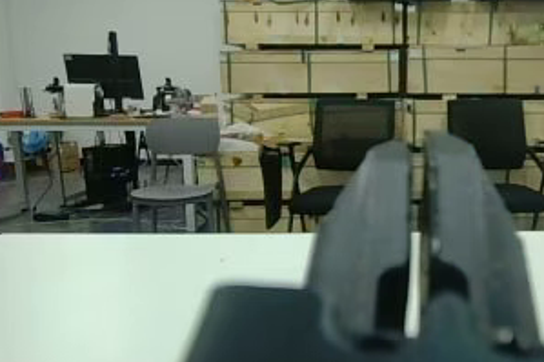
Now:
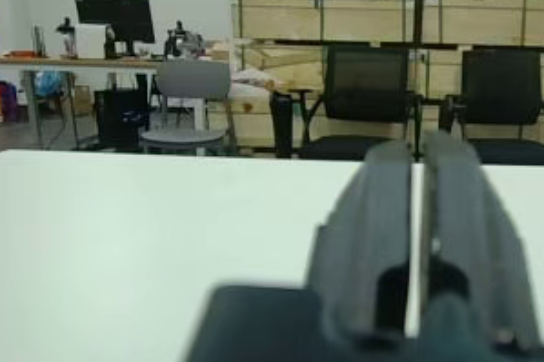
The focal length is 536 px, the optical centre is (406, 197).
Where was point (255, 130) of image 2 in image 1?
[245, 183]
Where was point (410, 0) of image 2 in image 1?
[394, 53]
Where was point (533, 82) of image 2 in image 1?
[518, 128]
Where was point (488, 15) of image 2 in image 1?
[470, 65]
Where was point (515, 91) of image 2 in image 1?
[500, 137]
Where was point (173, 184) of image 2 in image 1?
[169, 267]
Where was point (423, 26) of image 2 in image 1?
[407, 77]
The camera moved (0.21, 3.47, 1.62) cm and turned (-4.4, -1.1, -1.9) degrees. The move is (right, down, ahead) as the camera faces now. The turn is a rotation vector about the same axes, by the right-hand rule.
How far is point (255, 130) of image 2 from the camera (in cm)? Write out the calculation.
Same point in image 1: (245, 183)
Lens distortion: small
Corrected for the turn = (245, 183) rotated by (4.4, 1.1, 1.9) degrees = (257, 137)
Parallax in y = 137 − 130 = 7 px, too small to triangulate
Depth by eye ≈ 305.3 cm
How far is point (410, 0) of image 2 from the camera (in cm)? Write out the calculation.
Same point in image 1: (394, 53)
Lens distortion: small
Corrected for the turn = (394, 53) rotated by (4.4, 1.1, 1.9) degrees = (410, 8)
Parallax in y = 8 − 0 = 8 px, too small to triangulate
Depth by eye ≈ 286.5 cm
